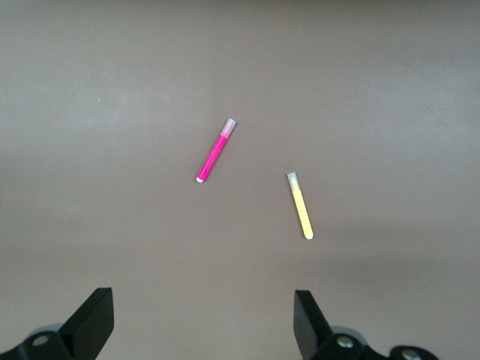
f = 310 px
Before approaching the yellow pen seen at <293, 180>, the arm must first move 13.9 centimeters to the right and 2.0 centimeters up.
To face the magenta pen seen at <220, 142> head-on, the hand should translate 0.3 centimeters to the right and 9.2 centimeters up.
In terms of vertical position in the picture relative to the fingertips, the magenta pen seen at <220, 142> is further up.
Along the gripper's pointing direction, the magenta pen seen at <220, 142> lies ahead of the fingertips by 42.9 centimeters.
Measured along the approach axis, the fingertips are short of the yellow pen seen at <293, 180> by 42.0 centimeters.
